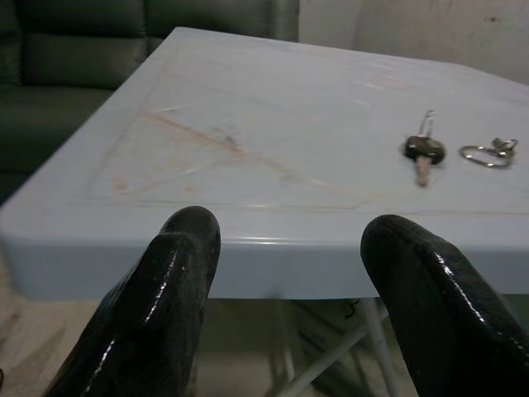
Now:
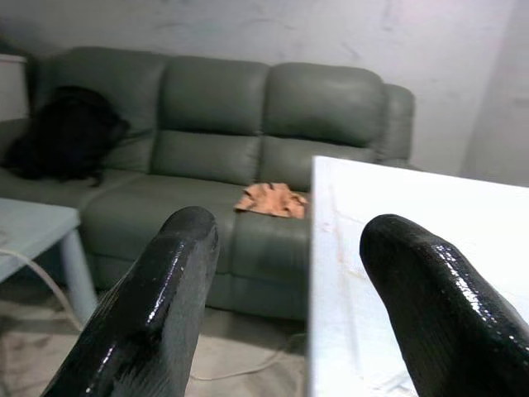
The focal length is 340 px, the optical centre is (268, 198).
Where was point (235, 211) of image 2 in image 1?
hidden
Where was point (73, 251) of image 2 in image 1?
out of view
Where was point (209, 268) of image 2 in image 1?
on the gripper
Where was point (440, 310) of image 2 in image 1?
on the gripper
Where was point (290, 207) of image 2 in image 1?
hidden
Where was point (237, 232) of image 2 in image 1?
hidden
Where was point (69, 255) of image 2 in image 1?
out of view
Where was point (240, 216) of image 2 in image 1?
hidden
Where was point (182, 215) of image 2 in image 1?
on the gripper
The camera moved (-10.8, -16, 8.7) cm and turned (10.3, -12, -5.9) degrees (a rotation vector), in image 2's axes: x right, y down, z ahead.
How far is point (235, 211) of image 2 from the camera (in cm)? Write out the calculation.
Same point in image 1: hidden, so can't triangulate
Depth ≈ 111.6 cm
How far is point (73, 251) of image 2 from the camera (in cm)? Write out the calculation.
Same point in image 1: out of view, so can't triangulate
Depth ≈ 99.1 cm
